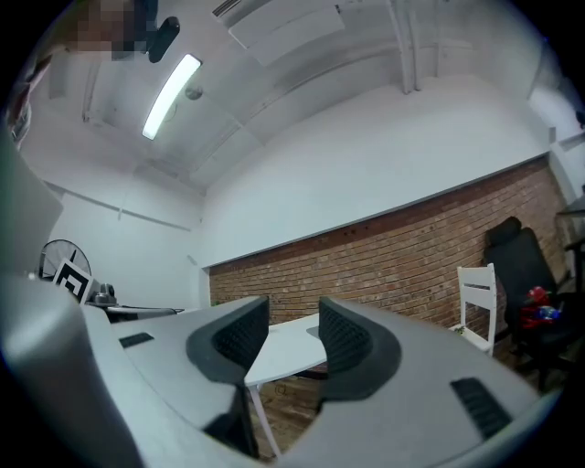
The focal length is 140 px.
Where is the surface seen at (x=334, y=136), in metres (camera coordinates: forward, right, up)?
(1.347, 0.468, 1.064)

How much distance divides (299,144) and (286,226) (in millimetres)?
1075

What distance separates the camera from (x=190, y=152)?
187.7 centimetres

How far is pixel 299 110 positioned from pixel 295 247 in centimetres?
186.3

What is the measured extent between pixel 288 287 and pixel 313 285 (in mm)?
286

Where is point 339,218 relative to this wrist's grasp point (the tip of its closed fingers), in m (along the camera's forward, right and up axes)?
(1.028, 0.406, 0.161)

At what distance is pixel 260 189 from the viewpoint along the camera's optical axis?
5.729 feet

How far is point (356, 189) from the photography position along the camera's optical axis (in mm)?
1105

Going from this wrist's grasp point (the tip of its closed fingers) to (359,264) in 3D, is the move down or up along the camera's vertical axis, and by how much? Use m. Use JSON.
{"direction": "down", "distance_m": 0.235}

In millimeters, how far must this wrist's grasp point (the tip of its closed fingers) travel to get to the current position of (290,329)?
850

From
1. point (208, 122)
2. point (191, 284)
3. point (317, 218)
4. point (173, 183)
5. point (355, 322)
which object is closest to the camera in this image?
point (355, 322)

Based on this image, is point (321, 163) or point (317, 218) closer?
point (317, 218)

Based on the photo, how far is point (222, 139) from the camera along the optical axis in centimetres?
182.6

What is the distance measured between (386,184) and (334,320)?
4.098 ft

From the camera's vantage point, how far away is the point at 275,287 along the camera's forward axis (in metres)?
1.444

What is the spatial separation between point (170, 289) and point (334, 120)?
3.295 metres

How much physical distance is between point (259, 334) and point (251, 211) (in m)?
1.747

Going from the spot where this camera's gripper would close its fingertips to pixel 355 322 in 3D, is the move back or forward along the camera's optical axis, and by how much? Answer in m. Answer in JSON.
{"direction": "back", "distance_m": 0.039}

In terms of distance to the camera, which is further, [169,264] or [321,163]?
[169,264]

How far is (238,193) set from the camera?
6.606 feet

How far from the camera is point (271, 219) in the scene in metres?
1.517

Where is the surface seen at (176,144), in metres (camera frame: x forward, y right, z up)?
(1.669, -1.933, 1.434)

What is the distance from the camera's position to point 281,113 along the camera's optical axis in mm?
1589

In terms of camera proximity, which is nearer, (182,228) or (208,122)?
(208,122)

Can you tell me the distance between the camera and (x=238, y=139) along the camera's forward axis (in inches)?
73.19

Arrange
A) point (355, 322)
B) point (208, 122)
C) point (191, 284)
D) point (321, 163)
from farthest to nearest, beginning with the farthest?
point (191, 284)
point (208, 122)
point (321, 163)
point (355, 322)

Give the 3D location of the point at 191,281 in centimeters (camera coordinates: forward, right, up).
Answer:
(194.9, -171.1, -85.5)
